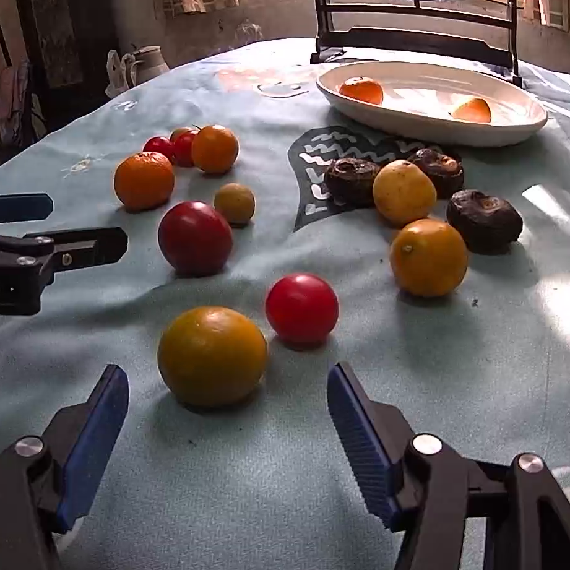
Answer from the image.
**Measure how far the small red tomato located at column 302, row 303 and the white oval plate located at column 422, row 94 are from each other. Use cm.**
37.9

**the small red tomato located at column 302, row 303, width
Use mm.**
30

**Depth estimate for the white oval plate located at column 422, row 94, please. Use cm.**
37.9

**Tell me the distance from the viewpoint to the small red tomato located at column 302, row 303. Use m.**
0.150

